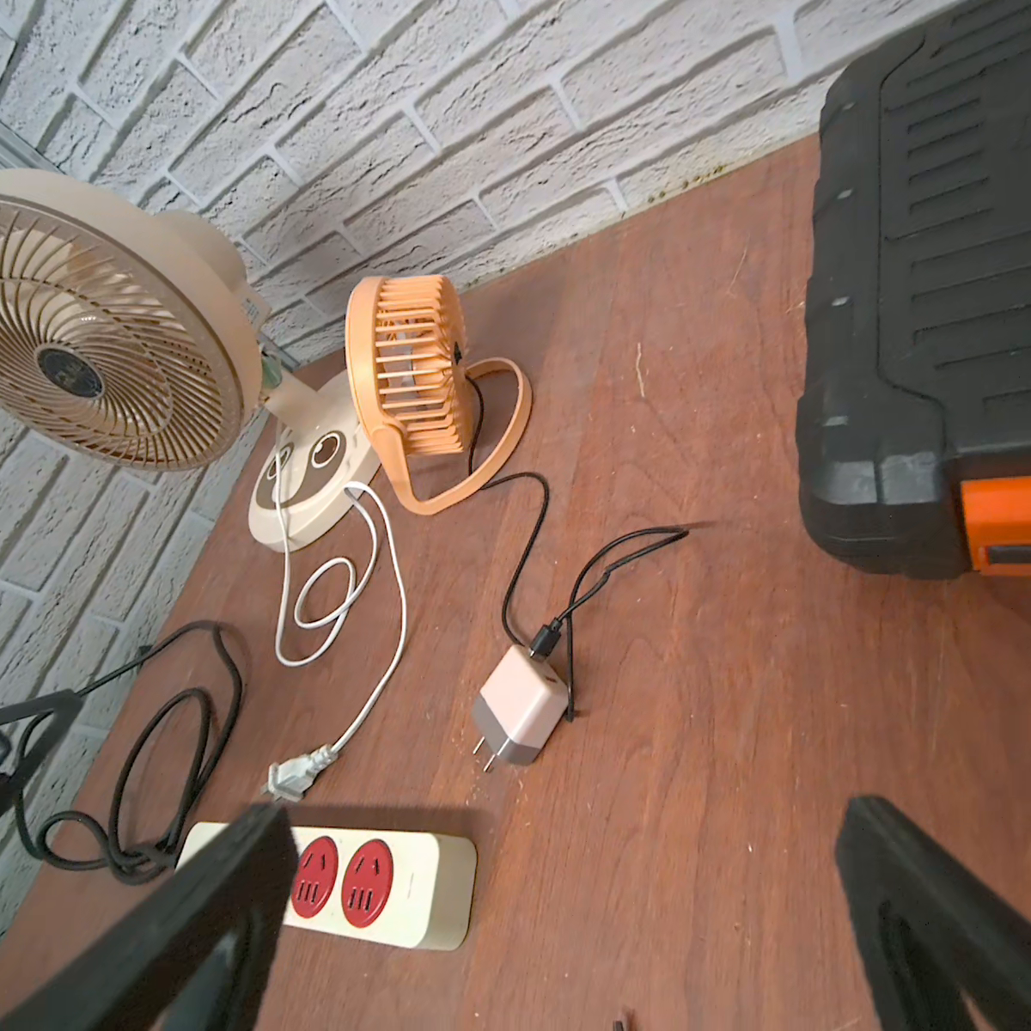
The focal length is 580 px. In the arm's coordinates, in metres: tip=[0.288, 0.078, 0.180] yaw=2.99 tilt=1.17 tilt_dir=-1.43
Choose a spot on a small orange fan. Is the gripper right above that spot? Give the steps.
Small orange fan: at (404, 324)
Spot straight below the gripper: (839, 900)
Gap right in the image ≈ -0.177 m
Gap up in the image ≈ 0.303 m
Image right, in the arm's axes = (cos(yaw), sin(yaw)) = (cos(2.99), sin(2.99)) = (-0.989, 0.151)
Image up, in the arm's axes = (-sin(yaw), cos(yaw)) = (-0.151, -0.989)
Move = gap right × image right + gap up × image up = -0.177 × (-0.989, 0.151) + 0.303 × (-0.151, -0.989) = (0.129, -0.326) m
Goal = tip + move = (0.288, 0.078) + (0.129, -0.326) = (0.417, -0.248) m
Distance to move = √(0.129² + (-0.326)²) = 0.351 m
Lined up (within 0.02 m)? 0.351 ≥ 0.02, so no
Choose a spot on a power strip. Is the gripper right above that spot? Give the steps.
Power strip: at (381, 886)
Spot straight below the gripper: (839, 900)
Gap right in the image ≈ -0.216 m
Gap up in the image ≈ 0.009 m
Image right, in the arm's axes = (cos(yaw), sin(yaw)) = (cos(2.99), sin(2.99)) = (-0.989, 0.151)
Image up, in the arm's axes = (-sin(yaw), cos(yaw)) = (-0.151, -0.989)
Move = gap right × image right + gap up × image up = -0.216 × (-0.989, 0.151) + 0.009 × (-0.151, -0.989) = (0.212, -0.042) m
Goal = tip + move = (0.288, 0.078) + (0.212, -0.042) = (0.500, 0.036) m
Distance to move = √(0.212² + (-0.042)²) = 0.216 m
Lined up (within 0.02 m)? 0.216 ≥ 0.02, so no
